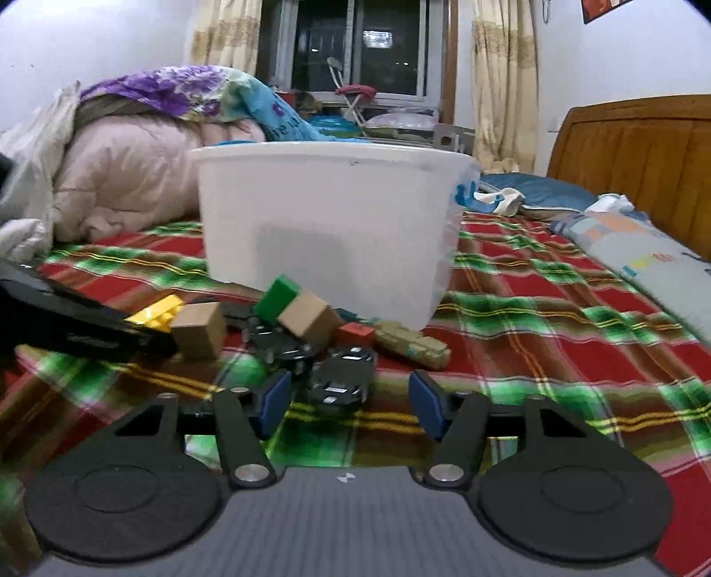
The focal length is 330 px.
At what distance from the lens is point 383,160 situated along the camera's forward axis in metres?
0.206

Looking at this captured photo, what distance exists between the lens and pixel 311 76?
2.329 metres

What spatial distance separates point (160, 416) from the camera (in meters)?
0.075

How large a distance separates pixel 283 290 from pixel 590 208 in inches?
36.53

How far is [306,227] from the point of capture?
0.835ft

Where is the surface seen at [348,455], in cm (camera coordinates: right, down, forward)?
(-0.2, 7.6, 14.8)

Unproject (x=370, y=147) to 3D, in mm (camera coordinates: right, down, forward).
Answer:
(13, -100, 203)

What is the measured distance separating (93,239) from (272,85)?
2.385 metres

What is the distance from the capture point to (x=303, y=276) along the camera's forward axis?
27.5 centimetres

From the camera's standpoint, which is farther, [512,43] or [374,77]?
[374,77]

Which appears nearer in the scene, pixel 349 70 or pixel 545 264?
pixel 545 264

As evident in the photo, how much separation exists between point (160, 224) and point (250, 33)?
1988mm

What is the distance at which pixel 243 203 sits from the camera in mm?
271

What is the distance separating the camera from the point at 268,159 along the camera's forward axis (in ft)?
0.788

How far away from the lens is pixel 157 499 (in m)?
0.042

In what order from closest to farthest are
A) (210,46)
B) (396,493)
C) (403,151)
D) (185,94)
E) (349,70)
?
(396,493) < (403,151) < (185,94) < (210,46) < (349,70)

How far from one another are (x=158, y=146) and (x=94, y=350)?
51.5 centimetres

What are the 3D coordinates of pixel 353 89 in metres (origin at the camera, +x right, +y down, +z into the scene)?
(0.013, -1.543, 2.099)

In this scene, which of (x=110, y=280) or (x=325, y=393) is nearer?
(x=325, y=393)

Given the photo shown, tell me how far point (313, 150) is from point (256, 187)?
2.61 inches

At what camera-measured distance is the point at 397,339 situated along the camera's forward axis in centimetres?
21.9

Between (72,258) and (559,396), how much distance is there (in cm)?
59.8

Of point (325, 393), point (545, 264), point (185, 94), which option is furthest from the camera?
point (185, 94)
